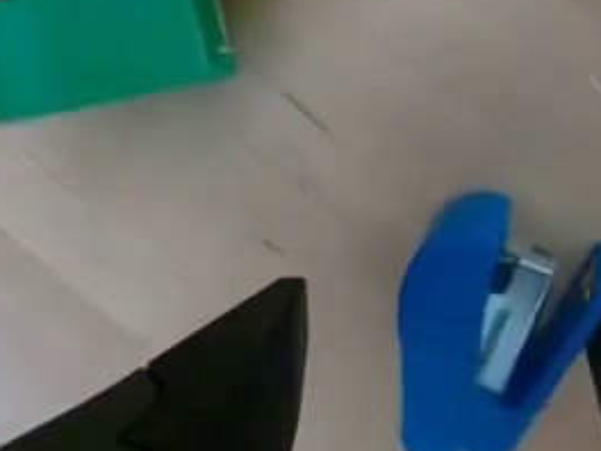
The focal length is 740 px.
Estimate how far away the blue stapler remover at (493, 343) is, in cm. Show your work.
Actual span ≈ 2.5 cm
Endpoints: (401, 292), (558, 380)
Span in pixels = √((558 − 401)² + (380 − 292)²) = 180 px
Depth = focal length × actual span ÷ span in pixels = 740 × 2.5 ÷ 180 = 10.3 cm
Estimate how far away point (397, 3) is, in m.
0.11
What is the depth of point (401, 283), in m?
0.11
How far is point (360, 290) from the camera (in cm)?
12.1
